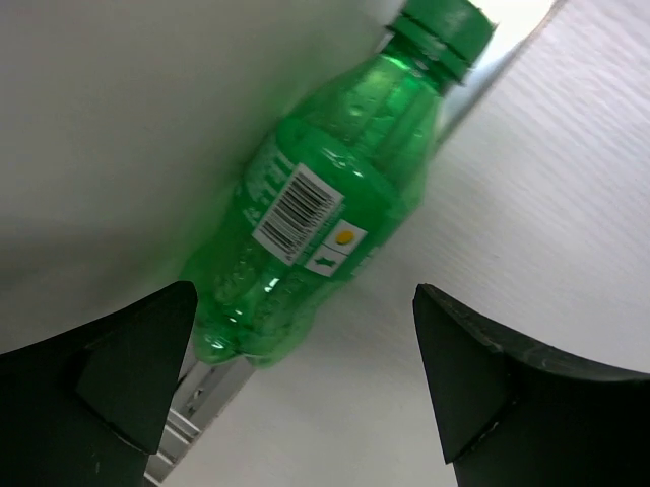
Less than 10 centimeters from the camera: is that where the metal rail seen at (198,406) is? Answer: No
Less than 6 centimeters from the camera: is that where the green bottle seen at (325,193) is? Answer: No
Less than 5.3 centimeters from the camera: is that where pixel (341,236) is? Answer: No
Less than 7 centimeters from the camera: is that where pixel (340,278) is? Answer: No
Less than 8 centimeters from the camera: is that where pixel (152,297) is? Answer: No
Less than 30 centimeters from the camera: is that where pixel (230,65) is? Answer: Yes
